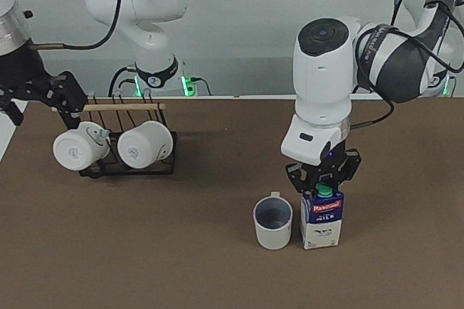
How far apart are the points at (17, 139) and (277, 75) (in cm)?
110.8
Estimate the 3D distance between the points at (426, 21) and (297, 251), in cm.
54.0
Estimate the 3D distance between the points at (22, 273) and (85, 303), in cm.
16.5
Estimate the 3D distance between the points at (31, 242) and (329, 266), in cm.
65.9
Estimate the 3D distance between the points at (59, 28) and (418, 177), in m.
1.520
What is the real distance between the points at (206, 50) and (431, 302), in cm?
141.1
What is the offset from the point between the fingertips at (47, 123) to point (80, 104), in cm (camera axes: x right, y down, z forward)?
8.0, -2.2, -5.3
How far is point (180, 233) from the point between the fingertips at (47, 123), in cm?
38.0
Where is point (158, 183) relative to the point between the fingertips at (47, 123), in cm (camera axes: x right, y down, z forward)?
6.5, 9.9, 36.4
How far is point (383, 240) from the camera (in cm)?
98.8
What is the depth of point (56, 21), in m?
1.700
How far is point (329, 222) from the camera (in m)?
0.882
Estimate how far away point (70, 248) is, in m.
0.960
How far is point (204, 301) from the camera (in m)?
0.897
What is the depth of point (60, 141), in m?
0.942
